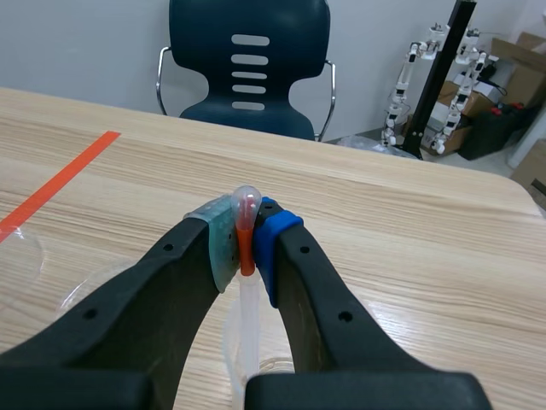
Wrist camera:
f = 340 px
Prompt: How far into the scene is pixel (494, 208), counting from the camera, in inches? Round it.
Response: 15

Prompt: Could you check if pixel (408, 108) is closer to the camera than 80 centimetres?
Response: no

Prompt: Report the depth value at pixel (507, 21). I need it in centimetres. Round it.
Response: 165

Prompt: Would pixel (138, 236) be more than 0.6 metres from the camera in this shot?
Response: no

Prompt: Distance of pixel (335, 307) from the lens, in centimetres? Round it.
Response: 7

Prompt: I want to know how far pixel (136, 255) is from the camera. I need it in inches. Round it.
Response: 12

